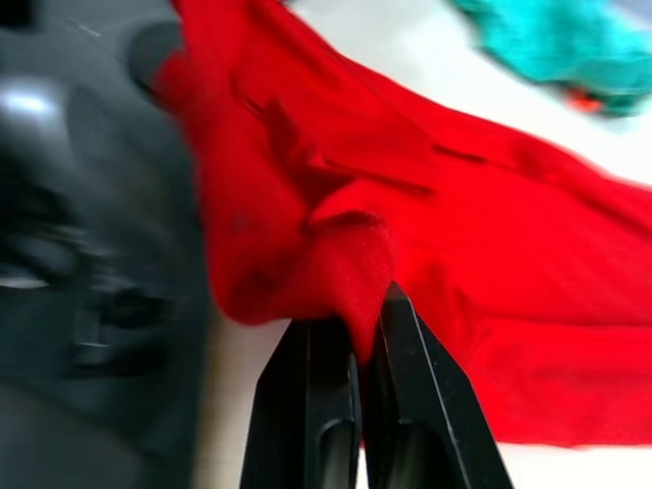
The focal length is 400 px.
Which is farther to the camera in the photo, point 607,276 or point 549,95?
point 549,95

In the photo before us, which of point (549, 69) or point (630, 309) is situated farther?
point (549, 69)

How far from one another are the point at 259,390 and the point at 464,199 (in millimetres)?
240

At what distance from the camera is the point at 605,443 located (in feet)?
0.710

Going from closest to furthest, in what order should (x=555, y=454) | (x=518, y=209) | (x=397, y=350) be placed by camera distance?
1. (x=397, y=350)
2. (x=555, y=454)
3. (x=518, y=209)

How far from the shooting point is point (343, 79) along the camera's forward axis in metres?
0.260

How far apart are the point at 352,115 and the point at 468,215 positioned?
0.101 meters

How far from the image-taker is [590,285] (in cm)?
27.3

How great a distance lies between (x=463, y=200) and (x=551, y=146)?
0.101 meters

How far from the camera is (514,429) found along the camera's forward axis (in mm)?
210

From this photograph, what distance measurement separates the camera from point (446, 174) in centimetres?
27.5

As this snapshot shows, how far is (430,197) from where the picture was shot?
0.260 meters

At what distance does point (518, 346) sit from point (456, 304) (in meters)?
0.043

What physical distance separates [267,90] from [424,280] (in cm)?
14.4

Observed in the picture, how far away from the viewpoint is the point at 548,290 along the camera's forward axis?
25.9 centimetres

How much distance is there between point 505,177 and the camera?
29.5cm

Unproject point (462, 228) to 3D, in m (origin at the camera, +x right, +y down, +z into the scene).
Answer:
(0.088, -0.008, 0.260)

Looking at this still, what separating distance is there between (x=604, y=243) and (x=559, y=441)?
0.160 metres

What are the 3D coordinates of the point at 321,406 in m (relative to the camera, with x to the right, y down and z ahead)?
(-0.001, 0.024, 0.058)

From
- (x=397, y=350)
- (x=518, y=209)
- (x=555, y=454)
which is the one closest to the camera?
(x=397, y=350)

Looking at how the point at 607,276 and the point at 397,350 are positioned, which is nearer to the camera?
the point at 397,350

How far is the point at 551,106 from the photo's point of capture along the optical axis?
0.387 m

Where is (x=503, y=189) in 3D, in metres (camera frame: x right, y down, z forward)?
(0.130, -0.038, 0.290)
